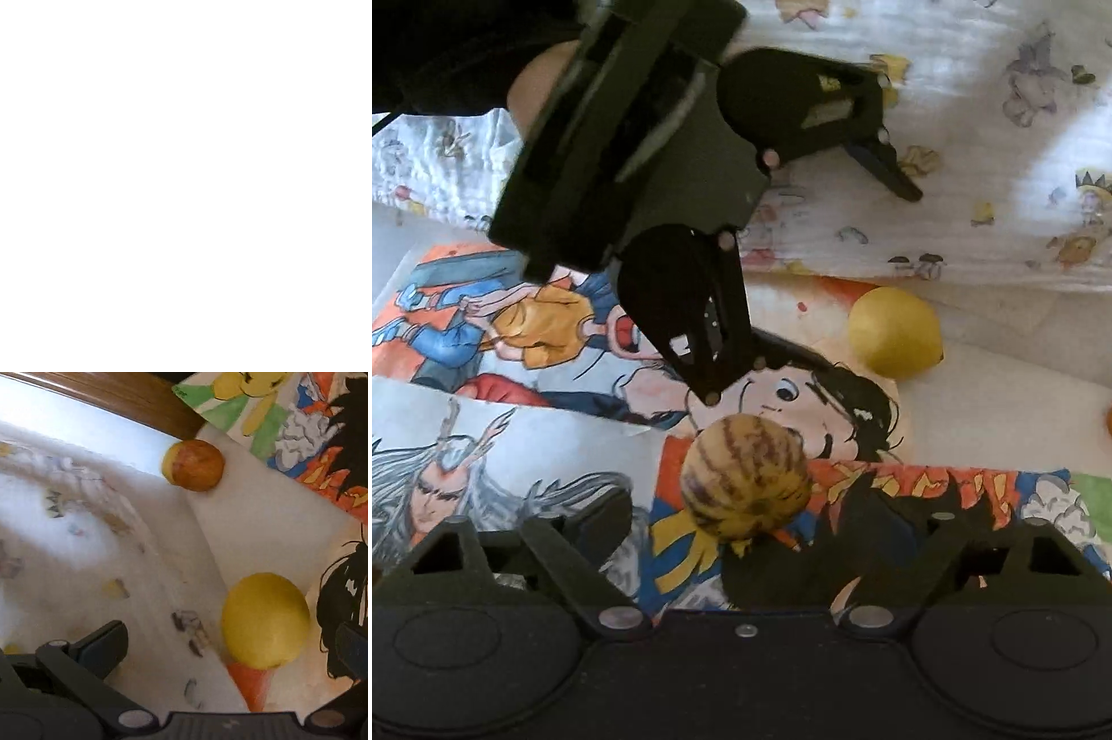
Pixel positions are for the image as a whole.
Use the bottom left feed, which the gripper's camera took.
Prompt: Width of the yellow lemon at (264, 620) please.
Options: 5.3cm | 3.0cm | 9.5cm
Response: 5.3cm

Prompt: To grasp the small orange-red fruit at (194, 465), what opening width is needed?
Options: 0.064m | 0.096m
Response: 0.064m

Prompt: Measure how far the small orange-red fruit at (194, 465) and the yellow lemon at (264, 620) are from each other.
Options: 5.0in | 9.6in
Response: 9.6in

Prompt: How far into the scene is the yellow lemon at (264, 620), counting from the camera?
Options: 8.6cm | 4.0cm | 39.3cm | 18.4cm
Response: 18.4cm

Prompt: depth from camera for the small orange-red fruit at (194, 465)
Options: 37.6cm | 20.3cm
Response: 37.6cm

